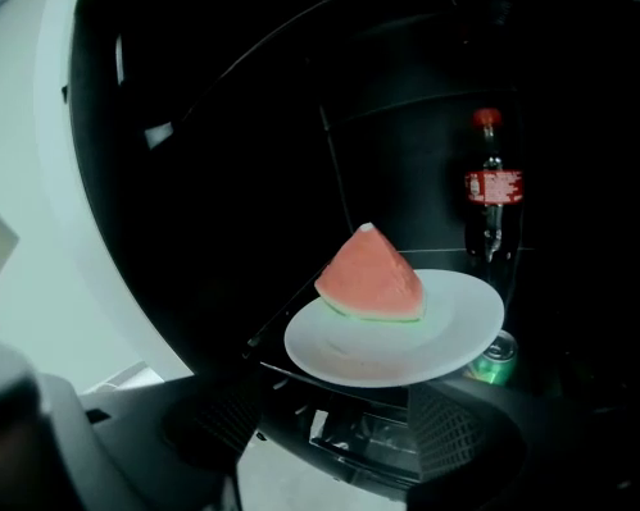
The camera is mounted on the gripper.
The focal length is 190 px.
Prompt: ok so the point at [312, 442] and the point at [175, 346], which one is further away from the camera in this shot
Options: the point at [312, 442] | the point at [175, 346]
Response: the point at [312, 442]

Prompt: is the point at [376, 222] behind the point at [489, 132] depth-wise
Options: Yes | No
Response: Yes

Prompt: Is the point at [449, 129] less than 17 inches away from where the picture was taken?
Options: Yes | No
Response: Yes

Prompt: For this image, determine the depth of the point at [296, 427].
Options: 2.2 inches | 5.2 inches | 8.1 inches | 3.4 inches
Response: 8.1 inches

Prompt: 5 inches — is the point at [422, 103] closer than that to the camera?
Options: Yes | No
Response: No

